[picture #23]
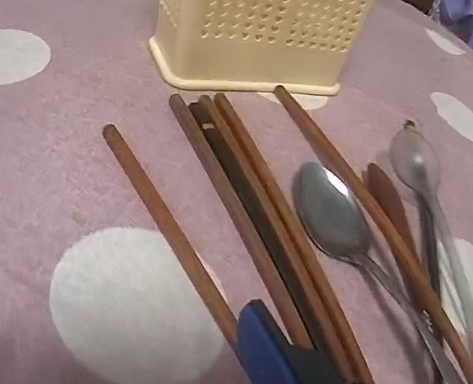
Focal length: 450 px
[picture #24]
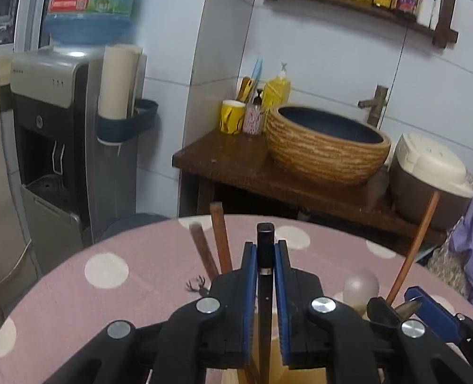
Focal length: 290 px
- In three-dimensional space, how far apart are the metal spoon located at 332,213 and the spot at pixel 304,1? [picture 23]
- 12.6 cm
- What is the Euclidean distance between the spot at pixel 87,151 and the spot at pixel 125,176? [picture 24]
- 23.1 cm
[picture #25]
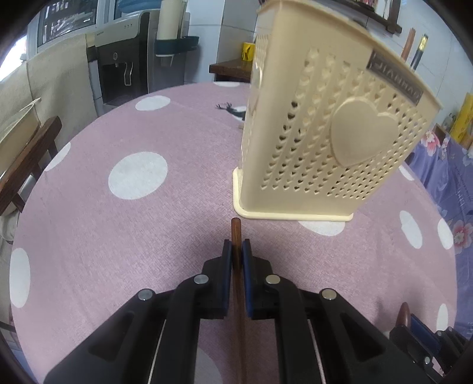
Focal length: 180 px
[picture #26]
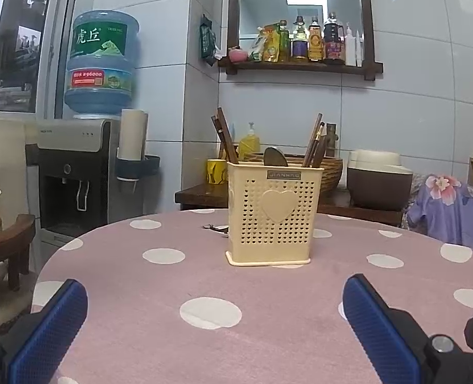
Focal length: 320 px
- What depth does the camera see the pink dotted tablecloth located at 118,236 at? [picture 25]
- 12.5 cm
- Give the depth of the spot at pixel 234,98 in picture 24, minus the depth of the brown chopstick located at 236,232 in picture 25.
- 98.7 cm
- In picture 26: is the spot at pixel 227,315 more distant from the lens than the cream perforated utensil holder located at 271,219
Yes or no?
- no
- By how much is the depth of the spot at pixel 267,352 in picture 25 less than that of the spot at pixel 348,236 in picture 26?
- 57.4 cm
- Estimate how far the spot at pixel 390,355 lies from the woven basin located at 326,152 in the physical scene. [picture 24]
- 66.6 cm
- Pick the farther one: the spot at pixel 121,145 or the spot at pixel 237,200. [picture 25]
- the spot at pixel 121,145
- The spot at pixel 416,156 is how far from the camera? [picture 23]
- 25.2 cm
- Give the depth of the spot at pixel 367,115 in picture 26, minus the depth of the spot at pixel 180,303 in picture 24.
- 99.2 cm
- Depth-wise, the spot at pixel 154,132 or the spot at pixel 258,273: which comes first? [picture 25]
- the spot at pixel 258,273
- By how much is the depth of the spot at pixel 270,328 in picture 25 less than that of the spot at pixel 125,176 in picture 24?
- 78.9 cm
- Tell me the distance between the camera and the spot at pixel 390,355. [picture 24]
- 6.1 cm
